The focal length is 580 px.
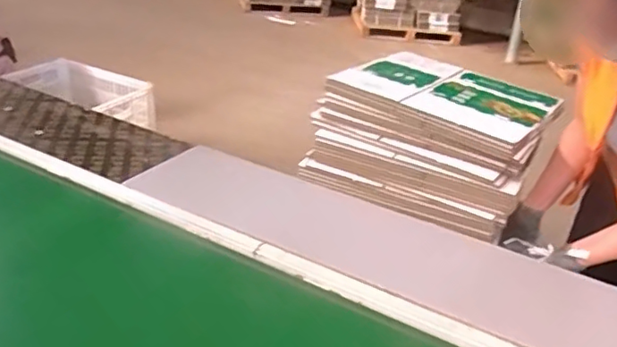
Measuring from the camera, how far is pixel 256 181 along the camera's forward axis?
1.16 meters

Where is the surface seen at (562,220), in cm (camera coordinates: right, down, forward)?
(50.4, 9.3, 115.8)

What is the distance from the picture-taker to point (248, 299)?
2.966 feet

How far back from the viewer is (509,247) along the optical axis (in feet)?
3.50

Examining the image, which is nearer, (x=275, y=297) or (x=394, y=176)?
(x=275, y=297)

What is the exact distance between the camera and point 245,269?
3.103 feet

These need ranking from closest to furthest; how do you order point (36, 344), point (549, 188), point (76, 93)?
point (36, 344)
point (549, 188)
point (76, 93)

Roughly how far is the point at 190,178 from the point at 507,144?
606 millimetres

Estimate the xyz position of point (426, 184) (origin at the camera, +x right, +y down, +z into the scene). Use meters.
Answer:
(0.223, 0.021, 1.104)

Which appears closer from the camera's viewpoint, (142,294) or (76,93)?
(142,294)

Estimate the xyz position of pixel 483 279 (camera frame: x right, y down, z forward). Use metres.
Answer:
(0.326, 0.197, 1.086)

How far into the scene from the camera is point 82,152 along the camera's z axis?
3.927 feet

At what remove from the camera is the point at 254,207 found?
1137 millimetres

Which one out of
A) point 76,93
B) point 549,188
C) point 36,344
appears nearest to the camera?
point 36,344

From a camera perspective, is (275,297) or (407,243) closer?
(275,297)

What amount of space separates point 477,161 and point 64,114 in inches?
35.78

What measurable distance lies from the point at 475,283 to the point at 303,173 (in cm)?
39.4

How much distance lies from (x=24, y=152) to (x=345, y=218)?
0.67 metres

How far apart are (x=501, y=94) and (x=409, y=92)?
20.8cm

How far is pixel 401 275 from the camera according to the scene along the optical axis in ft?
3.71

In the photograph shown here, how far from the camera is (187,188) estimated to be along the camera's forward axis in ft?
3.77

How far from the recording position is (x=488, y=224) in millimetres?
1081

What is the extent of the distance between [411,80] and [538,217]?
1.233 ft
